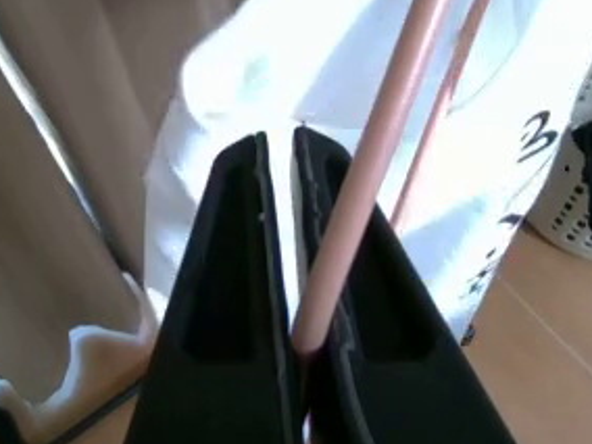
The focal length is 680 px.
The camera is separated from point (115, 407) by 117 cm.
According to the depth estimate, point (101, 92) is 74 cm from the camera.
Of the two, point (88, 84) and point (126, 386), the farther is point (126, 386).
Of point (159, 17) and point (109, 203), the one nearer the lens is point (159, 17).
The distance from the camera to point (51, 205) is 83 cm.
